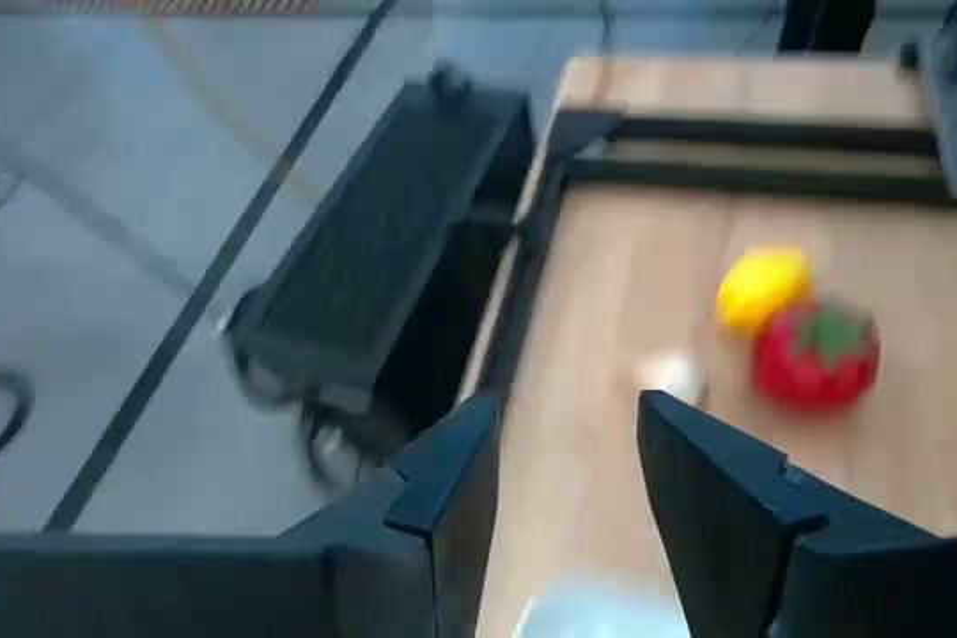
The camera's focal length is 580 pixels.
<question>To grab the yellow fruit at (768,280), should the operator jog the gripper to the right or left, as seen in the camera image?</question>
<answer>Right.</answer>
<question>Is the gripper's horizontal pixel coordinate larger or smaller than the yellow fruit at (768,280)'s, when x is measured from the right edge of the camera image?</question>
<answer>Larger.</answer>
